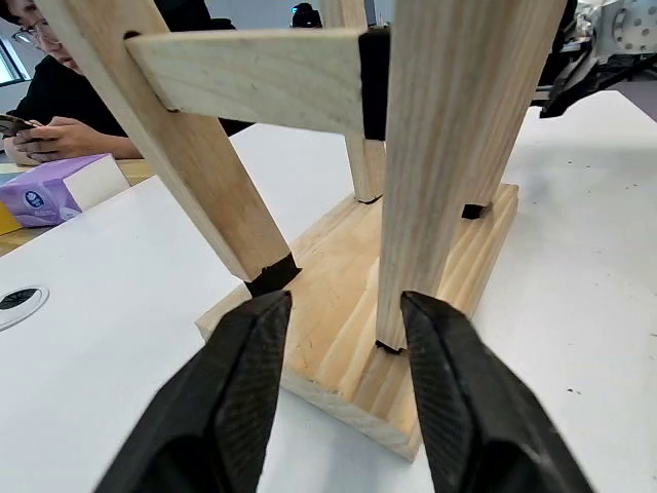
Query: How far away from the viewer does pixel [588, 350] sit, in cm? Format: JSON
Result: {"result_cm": 16.9}
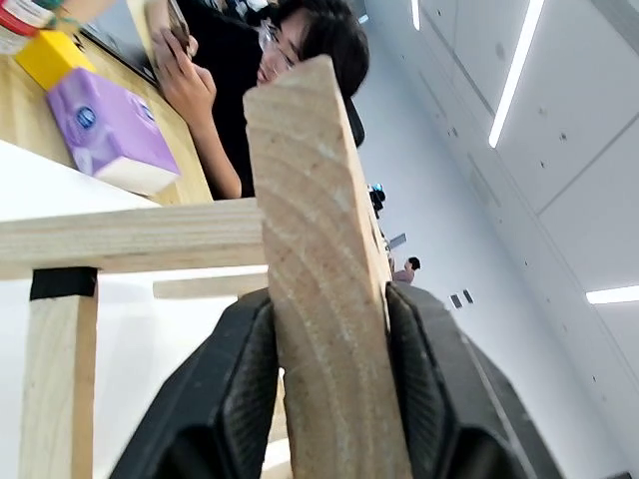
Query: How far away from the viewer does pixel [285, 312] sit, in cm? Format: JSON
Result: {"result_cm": 8.3}
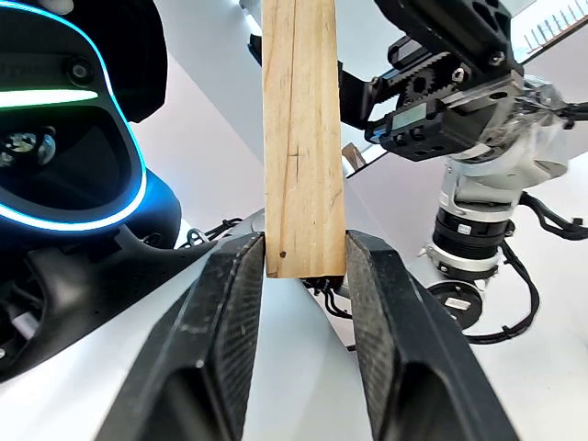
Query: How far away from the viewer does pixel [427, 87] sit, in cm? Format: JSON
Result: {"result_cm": 15.7}
